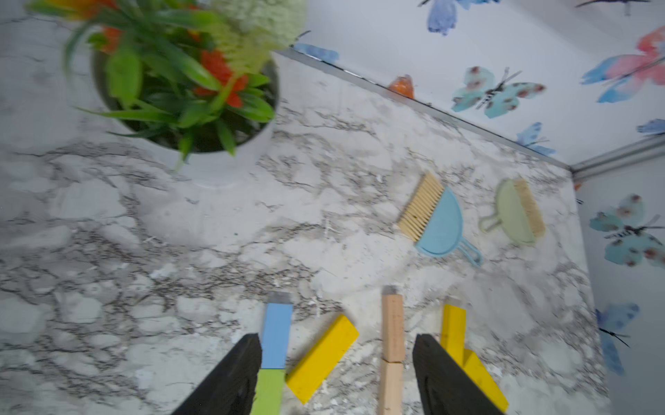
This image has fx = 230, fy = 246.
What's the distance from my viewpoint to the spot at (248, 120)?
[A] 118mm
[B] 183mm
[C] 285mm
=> B
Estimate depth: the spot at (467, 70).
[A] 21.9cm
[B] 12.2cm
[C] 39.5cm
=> C
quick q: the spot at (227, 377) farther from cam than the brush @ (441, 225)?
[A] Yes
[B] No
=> B
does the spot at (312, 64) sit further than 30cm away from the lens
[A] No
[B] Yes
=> B
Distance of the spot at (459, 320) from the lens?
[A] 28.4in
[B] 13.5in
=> B
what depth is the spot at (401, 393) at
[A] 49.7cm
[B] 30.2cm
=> B
